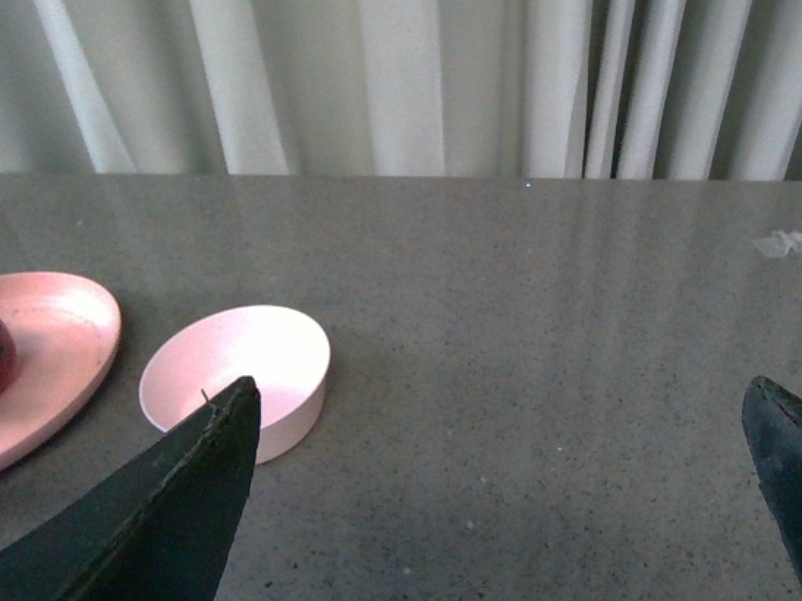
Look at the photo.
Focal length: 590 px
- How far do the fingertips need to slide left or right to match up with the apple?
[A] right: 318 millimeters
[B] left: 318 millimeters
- B
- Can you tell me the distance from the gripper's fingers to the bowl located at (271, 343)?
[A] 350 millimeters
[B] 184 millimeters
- A
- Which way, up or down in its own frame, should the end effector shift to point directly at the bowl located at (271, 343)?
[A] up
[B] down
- B
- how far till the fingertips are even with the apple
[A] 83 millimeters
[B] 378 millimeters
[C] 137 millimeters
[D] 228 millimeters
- D
